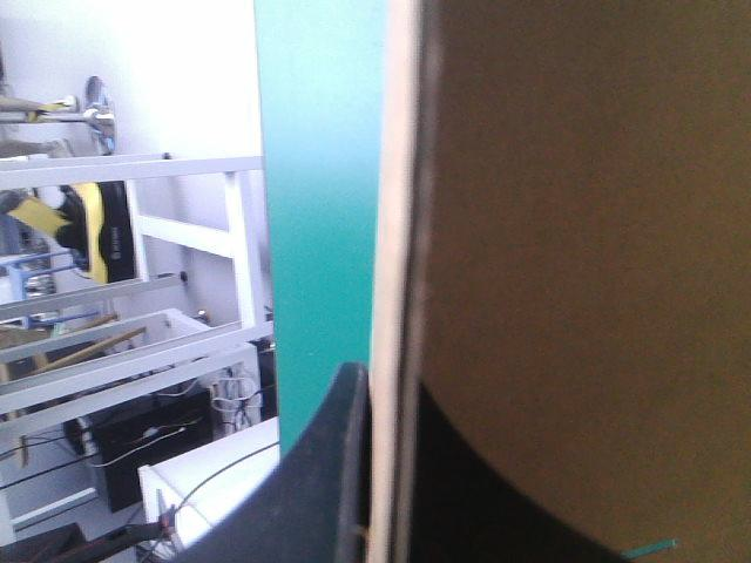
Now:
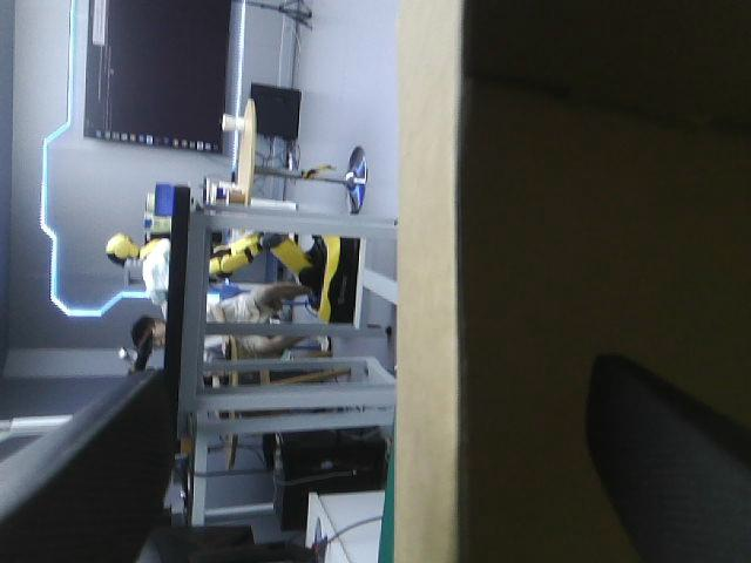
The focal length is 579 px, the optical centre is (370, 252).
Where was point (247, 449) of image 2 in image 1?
[43, 445]
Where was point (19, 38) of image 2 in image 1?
out of view
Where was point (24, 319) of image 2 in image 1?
out of view
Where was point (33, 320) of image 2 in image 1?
out of view
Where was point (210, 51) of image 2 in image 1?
out of view
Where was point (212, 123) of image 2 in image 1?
out of view
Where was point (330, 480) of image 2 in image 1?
[157, 445]
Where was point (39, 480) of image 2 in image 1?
on the gripper
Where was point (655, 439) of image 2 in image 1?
on the gripper
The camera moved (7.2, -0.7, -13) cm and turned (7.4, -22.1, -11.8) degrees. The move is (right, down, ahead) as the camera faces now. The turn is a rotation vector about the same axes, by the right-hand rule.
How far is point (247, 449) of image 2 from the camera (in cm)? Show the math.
In image 1: (43, 445)
Lens distortion: small
With the camera's turn undone = (43, 445) rotated by (-7.4, 22.1, 11.8) degrees = (252, 455)
Shift in y = 455 - 449 = 6 px, too small to triangulate
Estimated depth ≈ 316.8 cm
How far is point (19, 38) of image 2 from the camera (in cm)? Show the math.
In image 1: out of view, so can't triangulate
Estimated depth ≈ 426.5 cm
